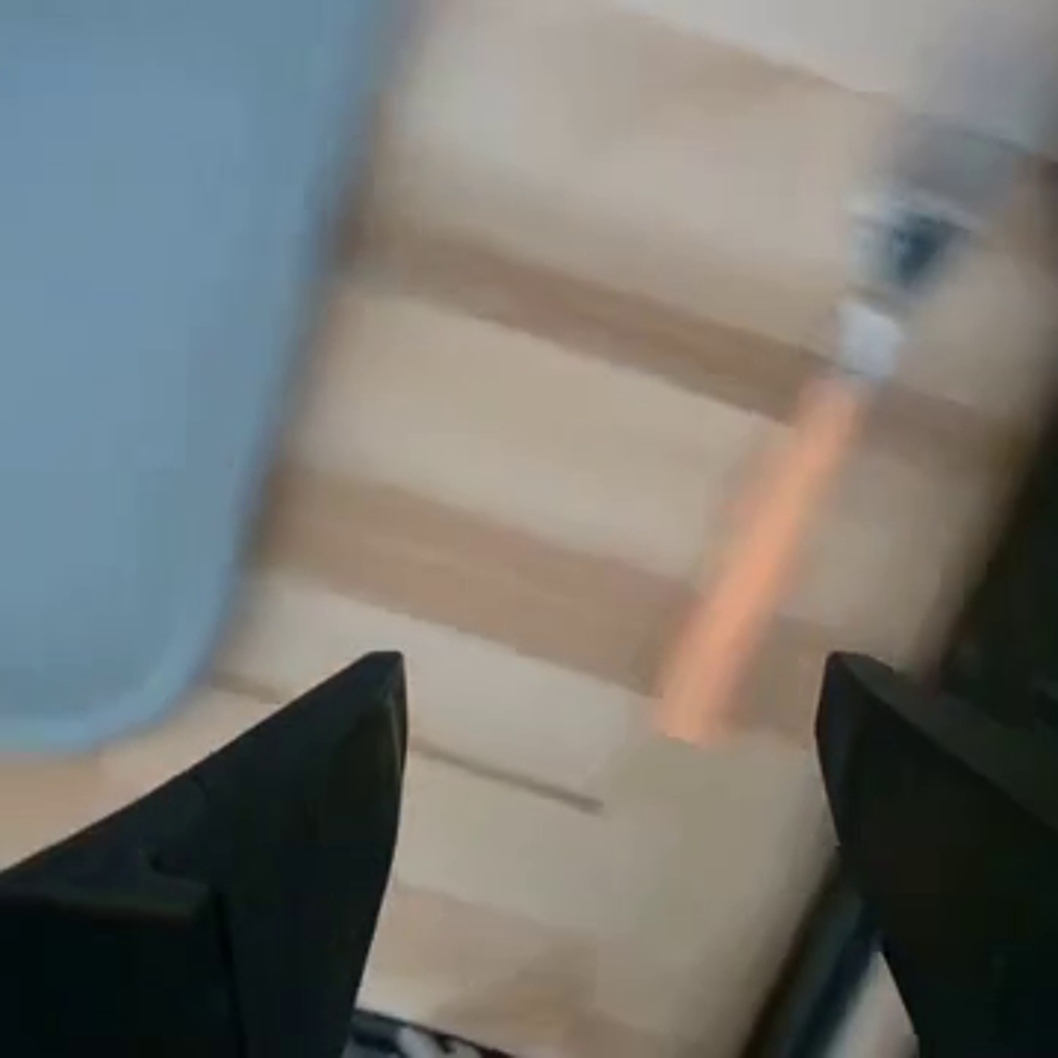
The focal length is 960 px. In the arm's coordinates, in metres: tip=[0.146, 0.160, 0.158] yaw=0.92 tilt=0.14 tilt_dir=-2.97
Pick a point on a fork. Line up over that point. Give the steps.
Fork: pixel (767, 573)
Where the gripper would land: (629, 441)
Error right in the image ≈ 0.041 m
Error up in the image ≈ -0.038 m
Image right, in the arm's axes = (cos(yaw), sin(yaw)) = (cos(0.92), sin(0.92)) = (0.606, 0.796)
Image up, in the arm's axes = (-sin(yaw), cos(yaw)) = (-0.796, 0.606)
Move = error right × image right + error up × image up = 0.041 × (0.606, 0.796) + (-0.038) × (-0.796, 0.606) = (0.055, 0.010) m
Target = tip + move = (0.146, 0.160) + (0.055, 0.010) = (0.201, 0.170) m
Length of the move = √(0.055² + 0.010²) = 0.056 m
Already lined up (within 0.02 m)? 0.056 ≥ 0.02, so no
